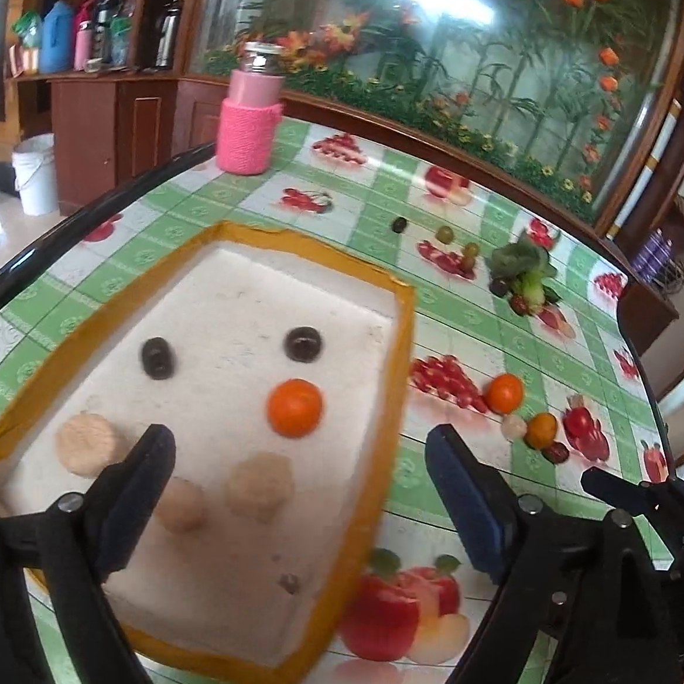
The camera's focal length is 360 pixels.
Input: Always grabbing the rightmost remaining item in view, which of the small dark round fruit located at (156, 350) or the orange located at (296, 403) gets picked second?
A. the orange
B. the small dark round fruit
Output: B. the small dark round fruit
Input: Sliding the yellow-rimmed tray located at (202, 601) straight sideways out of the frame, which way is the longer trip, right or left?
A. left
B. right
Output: B. right
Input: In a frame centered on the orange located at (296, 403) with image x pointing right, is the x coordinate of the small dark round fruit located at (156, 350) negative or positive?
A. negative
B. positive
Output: A. negative
